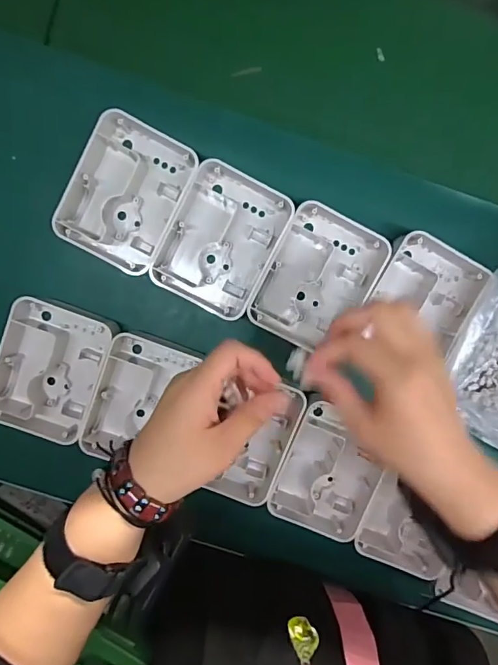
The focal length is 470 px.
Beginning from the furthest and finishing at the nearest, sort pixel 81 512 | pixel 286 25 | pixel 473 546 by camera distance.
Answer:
pixel 286 25 > pixel 81 512 > pixel 473 546

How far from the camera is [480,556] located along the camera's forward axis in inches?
10.36

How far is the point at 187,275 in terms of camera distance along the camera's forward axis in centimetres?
47.1

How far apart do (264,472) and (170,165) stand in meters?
0.325

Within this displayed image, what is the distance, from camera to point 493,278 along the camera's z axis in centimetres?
42.8

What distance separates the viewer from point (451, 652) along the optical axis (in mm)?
469

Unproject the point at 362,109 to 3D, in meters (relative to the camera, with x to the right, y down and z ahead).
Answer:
(0.117, -0.228, 0.479)

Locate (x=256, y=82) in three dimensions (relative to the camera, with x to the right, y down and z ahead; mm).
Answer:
(8, -255, 478)

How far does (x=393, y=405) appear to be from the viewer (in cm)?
26.1

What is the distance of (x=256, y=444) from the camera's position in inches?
19.56

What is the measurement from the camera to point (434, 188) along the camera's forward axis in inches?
18.79

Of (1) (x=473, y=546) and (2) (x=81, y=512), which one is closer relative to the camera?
(1) (x=473, y=546)

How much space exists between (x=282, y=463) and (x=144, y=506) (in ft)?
0.709

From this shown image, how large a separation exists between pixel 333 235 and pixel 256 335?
0.418ft

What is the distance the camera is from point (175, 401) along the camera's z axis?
0.939 ft

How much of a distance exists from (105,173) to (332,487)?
39.9 centimetres

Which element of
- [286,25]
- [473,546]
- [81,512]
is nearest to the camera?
[473,546]

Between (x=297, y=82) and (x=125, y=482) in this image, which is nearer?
(x=125, y=482)

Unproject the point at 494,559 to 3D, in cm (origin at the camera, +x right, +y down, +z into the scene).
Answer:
(13.8, 12.8, 26.0)

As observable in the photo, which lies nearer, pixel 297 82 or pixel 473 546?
pixel 473 546

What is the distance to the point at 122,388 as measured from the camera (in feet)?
1.585

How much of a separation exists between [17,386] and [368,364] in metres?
0.376

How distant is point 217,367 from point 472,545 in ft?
0.592
